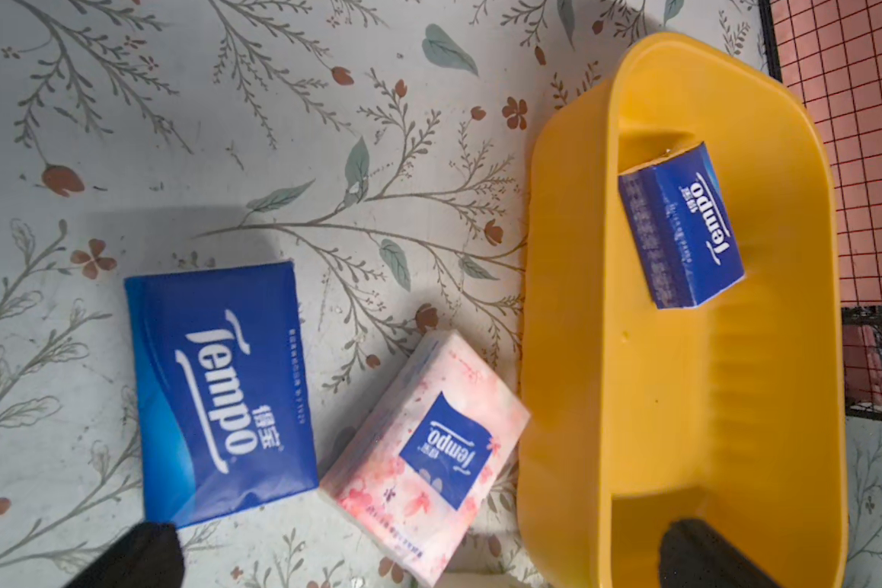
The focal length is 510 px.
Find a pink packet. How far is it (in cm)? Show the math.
Position in the image: (415, 471)
Endpoints: (374, 536), (493, 371)
Size in the image = √((493 − 374)² + (536 − 371)²) = 203 px
Actual size ≈ 7.2 cm
Depth = focal length × actual size ÷ size in the image = 510 × 7.2 ÷ 203 = 18.1 cm
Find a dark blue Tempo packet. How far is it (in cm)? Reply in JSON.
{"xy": [217, 324], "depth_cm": 16.2}
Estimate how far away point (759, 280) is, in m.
0.282
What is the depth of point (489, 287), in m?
0.244
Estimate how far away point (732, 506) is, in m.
0.271
